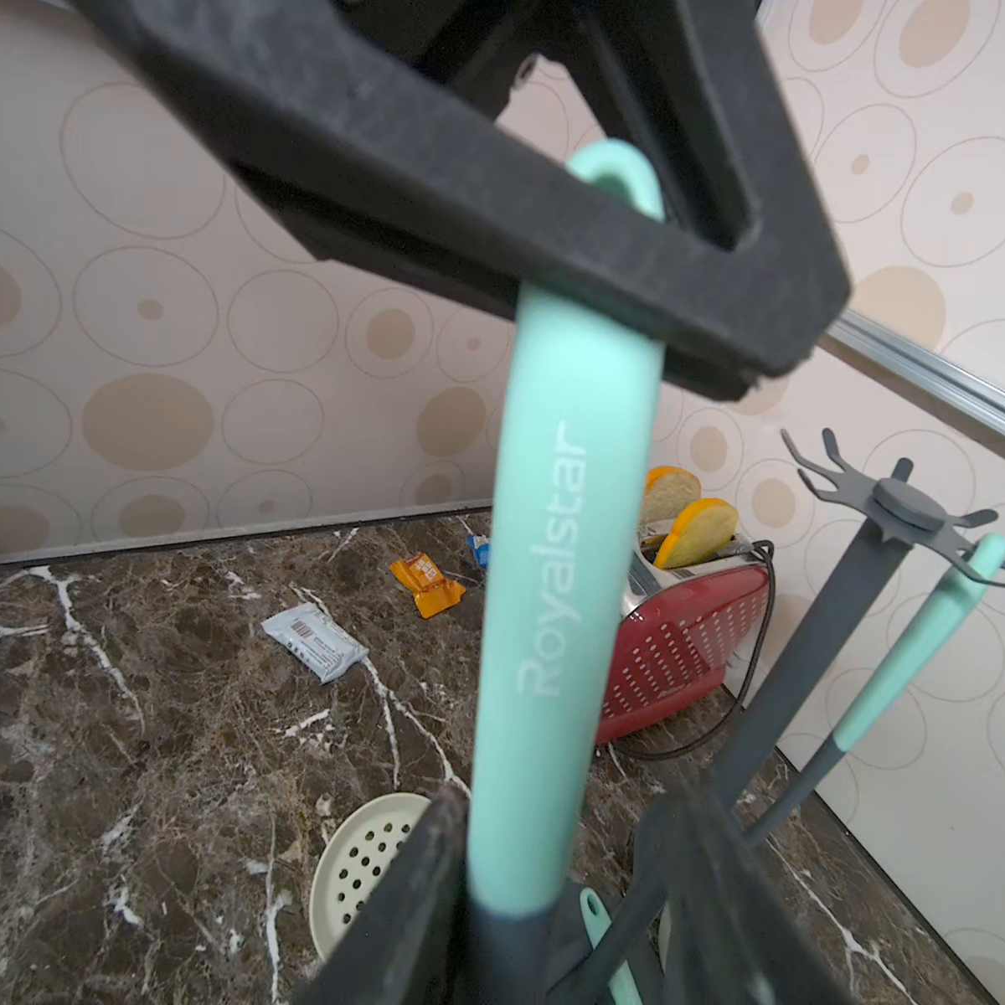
Side to side, the width of the mint-green handle at pixel (586, 368) is about 1.8 cm.
The real-world length of the mint-green handle at pixel (586, 368) comes to approximately 7.6 cm.
